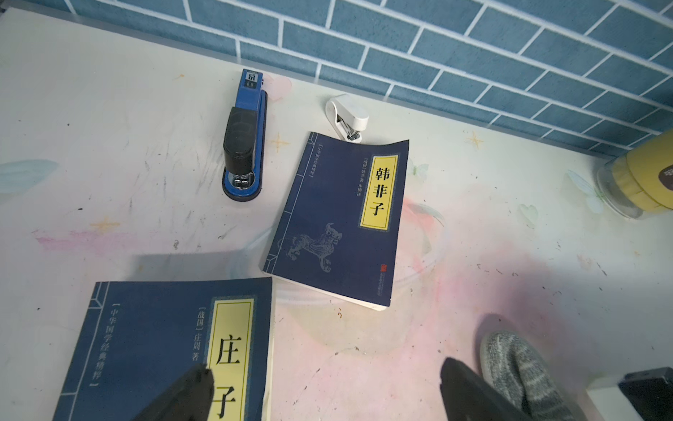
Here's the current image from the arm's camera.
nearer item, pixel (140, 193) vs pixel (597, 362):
pixel (140, 193)
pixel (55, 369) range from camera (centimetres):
16.6
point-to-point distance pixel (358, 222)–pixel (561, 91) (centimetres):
42.2
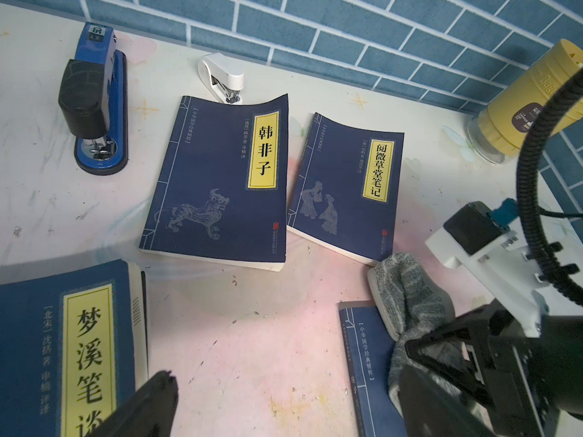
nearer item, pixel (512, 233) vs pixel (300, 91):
pixel (512, 233)
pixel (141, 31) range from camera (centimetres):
34.3
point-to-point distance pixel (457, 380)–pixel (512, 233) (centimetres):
10.8
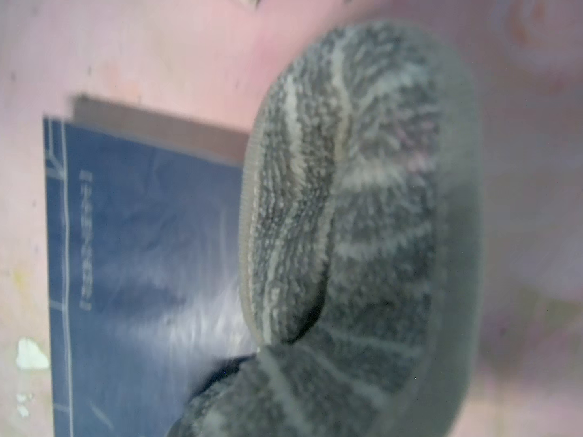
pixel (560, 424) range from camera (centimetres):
9.3
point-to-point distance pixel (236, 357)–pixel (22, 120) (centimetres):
12.2
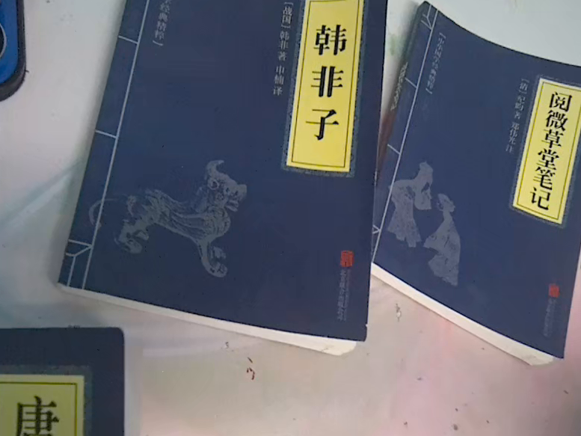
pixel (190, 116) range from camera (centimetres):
23.8
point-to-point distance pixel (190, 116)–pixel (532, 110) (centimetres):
21.6
